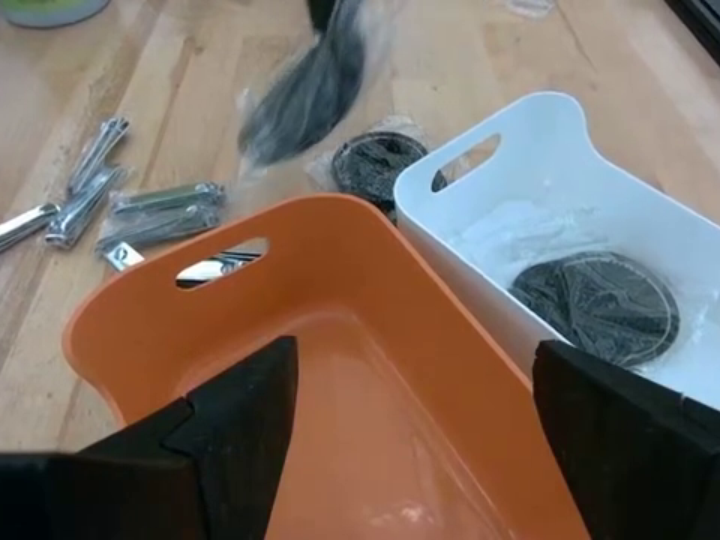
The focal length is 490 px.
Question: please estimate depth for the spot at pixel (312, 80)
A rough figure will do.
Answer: 24 centimetres

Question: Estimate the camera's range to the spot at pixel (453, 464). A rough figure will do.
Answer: 23 centimetres

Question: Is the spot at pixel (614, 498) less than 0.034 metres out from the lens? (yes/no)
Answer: No

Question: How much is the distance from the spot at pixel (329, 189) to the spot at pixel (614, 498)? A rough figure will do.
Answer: 29 centimetres

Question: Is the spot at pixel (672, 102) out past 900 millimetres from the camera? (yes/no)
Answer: No

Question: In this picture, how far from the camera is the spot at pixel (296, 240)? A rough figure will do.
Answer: 25 centimetres

